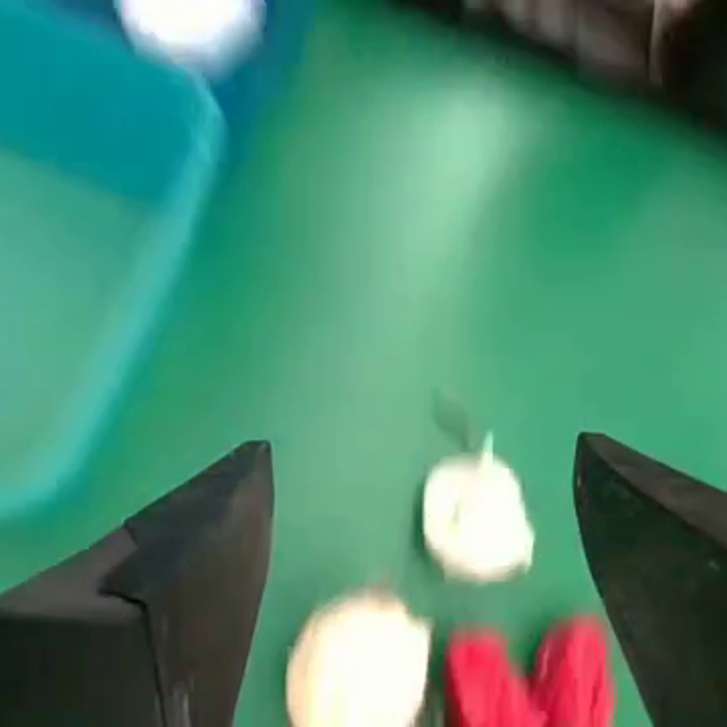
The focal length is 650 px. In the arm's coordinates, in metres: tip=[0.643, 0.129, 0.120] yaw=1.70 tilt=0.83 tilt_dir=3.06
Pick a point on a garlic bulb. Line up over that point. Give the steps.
Garlic bulb: at (358, 663)
Spot straight below the gripper: (301, 566)
Gap right in the image ~ 0.011 m
Gap up in the image ~ -0.028 m
Image right, in the arm's axes = (cos(yaw), sin(yaw)) = (cos(1.70), sin(1.70)) = (-0.129, 0.992)
Image up, in the arm's axes = (-sin(yaw), cos(yaw)) = (-0.992, -0.129)
Move = gap right * image right + gap up * image up = 0.011 * (-0.129, 0.992) + (-0.028) * (-0.992, -0.129) = (0.026, 0.015) m
Target = tip + move = (0.643, 0.129) + (0.026, 0.015) = (0.669, 0.144) m
Distance to move = sqrt(0.026**2 + 0.015**2) = 0.030 m
Lined up before moving (within 0.02 m)? 0.030 >= 0.02, so no
